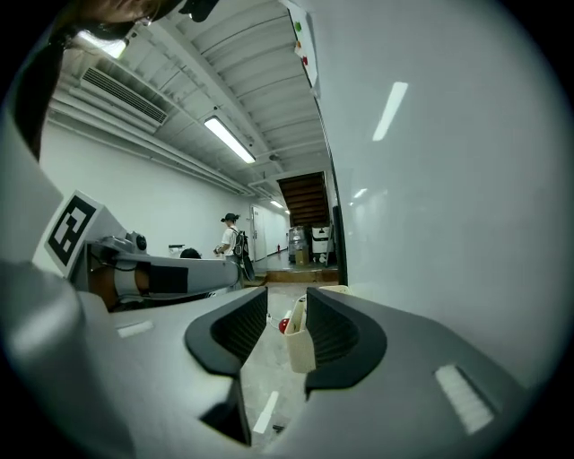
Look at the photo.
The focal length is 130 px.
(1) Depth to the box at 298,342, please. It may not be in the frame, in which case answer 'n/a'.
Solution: Approx. 0.17 m
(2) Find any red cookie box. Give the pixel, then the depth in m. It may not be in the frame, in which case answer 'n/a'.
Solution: n/a
